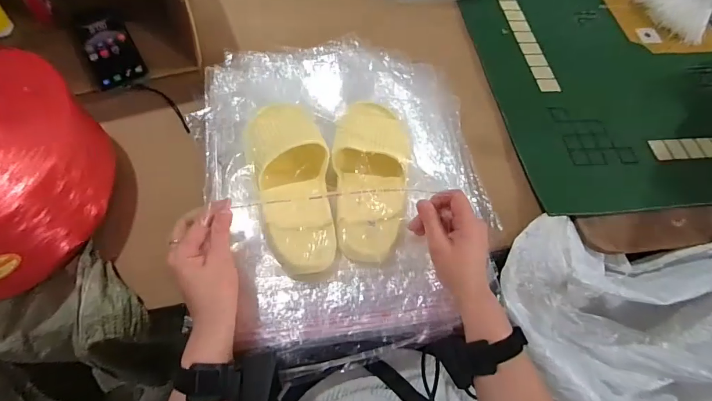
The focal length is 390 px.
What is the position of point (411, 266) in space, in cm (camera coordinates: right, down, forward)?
(7.1, 8.4, 49.5)

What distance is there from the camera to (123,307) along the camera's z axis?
0.452 metres

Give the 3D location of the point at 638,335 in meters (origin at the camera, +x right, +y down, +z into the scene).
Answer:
(0.480, 0.229, 0.661)

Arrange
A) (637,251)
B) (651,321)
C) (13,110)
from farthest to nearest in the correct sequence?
(651,321)
(637,251)
(13,110)

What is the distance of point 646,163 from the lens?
0.622 metres

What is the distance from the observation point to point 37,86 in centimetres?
43.9

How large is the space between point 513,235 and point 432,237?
0.167 meters

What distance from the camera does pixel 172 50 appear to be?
2.039ft

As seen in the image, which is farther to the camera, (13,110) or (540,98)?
(540,98)

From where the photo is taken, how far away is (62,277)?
1.508ft

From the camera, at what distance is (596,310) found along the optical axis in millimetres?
714

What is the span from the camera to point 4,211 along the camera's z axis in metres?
0.395

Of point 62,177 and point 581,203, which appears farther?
point 581,203

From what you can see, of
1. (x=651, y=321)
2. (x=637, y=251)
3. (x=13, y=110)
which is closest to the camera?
(x=13, y=110)

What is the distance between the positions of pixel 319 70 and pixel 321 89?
35 millimetres

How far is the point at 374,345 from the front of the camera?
0.460 metres

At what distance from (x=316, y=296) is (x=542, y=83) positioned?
0.544m

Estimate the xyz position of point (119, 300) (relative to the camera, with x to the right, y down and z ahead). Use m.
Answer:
(-0.274, 0.116, 0.452)

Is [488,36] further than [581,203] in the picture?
Yes

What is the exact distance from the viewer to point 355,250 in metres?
0.484

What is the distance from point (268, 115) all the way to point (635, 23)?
0.815 meters

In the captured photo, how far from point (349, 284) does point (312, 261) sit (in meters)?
0.058

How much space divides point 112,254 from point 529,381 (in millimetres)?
517
